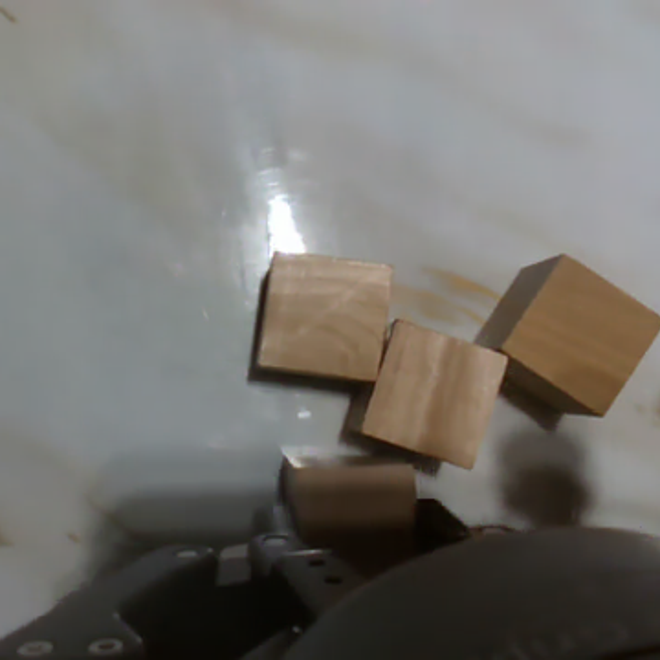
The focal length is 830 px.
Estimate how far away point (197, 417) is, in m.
0.23
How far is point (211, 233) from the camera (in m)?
0.23
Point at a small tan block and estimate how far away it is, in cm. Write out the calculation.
Location: (429, 409)
Edge pixels: (379, 376), (491, 413)
Size in pixels = √((491 - 379)² + (413 - 376)²) = 118 px
Real size ≈ 2.9 cm
Distance from the camera = focal length × real size / size in pixels = 830 × 2.9 / 118 = 20.4 cm
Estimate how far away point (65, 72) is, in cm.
23.7
